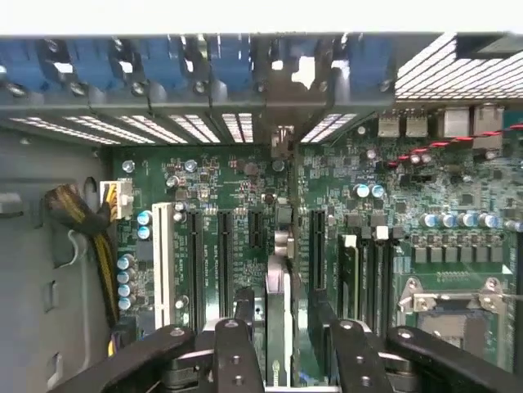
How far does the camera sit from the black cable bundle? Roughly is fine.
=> Close to 6 inches.
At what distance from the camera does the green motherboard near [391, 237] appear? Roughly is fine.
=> Approximately 8 inches.
